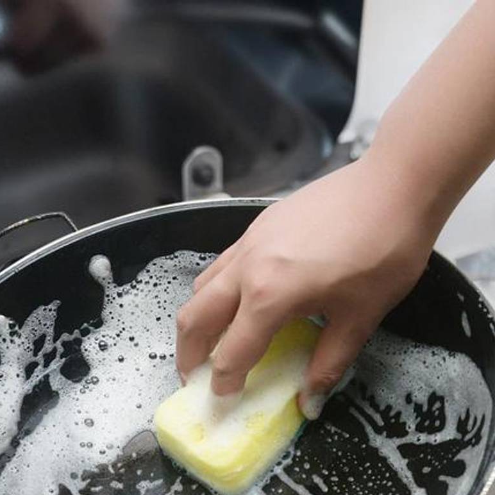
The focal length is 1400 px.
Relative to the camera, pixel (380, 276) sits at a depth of 65.1 cm.
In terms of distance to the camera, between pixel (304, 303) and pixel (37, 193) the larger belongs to pixel (37, 193).
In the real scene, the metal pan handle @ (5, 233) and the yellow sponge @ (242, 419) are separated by 15.5 cm, point to point.
